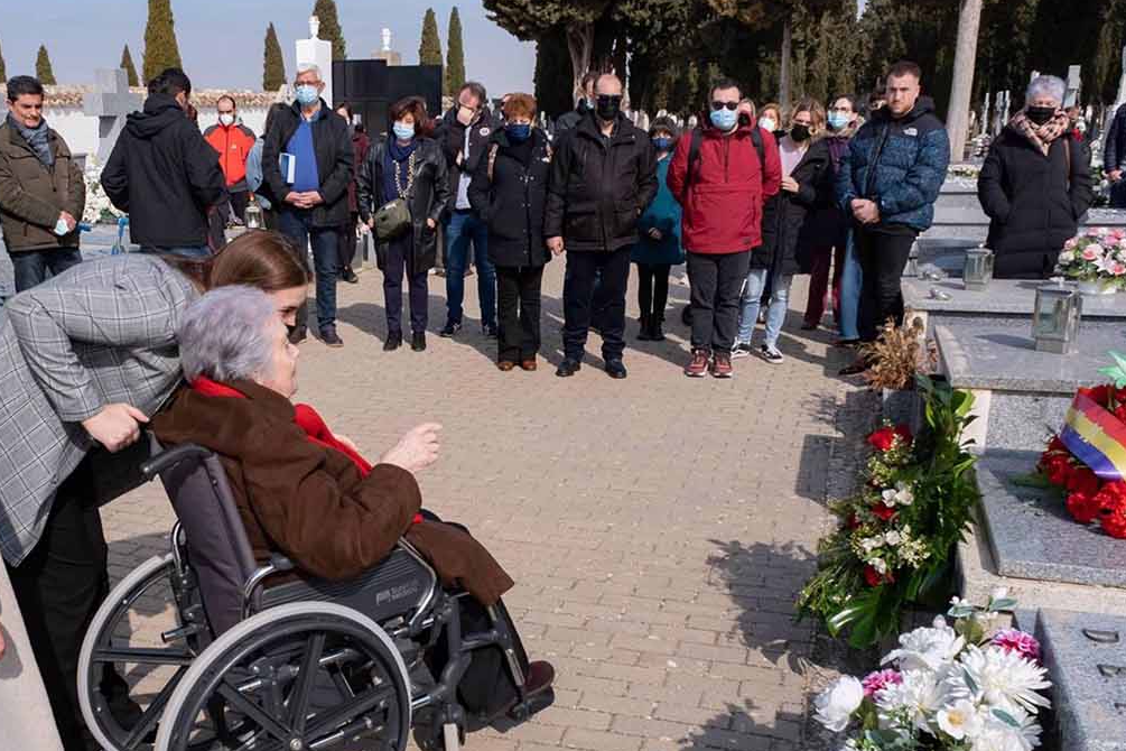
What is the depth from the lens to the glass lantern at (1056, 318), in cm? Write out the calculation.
Opposite edges: (1056, 283), (1056, 353)
Physical size across the line of sight ≈ 29.9 cm
Size in pixels = 353 - 283 = 70 px
Focal length ≈ 1160 px
Distance = focal length · physical size / size in pixels = 1160 · 29.9 / 70 = 495.5 cm
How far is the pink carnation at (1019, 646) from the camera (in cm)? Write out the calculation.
Opposite edges: (991, 638), (1041, 658)
Physical size across the line of sight ≈ 11.5 cm
Size in pixels = √((1041 - 991)² + (658 - 638)²) = 54 px
Distance = focal length · physical size / size in pixels = 1160 · 11.5 / 54 = 247.0 cm
